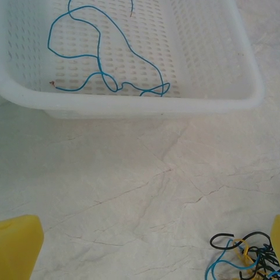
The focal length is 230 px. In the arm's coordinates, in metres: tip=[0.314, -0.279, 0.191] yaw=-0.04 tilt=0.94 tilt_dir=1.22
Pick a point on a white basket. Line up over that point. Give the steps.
White basket: pixel (146, 107)
Going straight down, the gripper lands at: (92, 238)
Error right in the picture ≈ 0.018 m
Error up in the picture ≈ 0.098 m
Picture right, in the arm's axes = (cos(yaw), sin(yaw)) = (cos(-0.04), sin(-0.04)) = (0.999, -0.040)
Picture up, in the arm's axes = (-sin(yaw), cos(yaw)) = (0.040, 0.999)
Move = error right × picture right + error up × picture up = 0.018 × (0.999, -0.040) + 0.098 × (0.040, 0.999) = (0.022, 0.097) m
Target = tip + move = (0.314, -0.279) + (0.022, 0.097) = (0.336, -0.182) m
Length of the move = √(0.022² + 0.097²) = 0.099 m
Already lined up (within 0.02 m)? 0.099 ≥ 0.02, so no
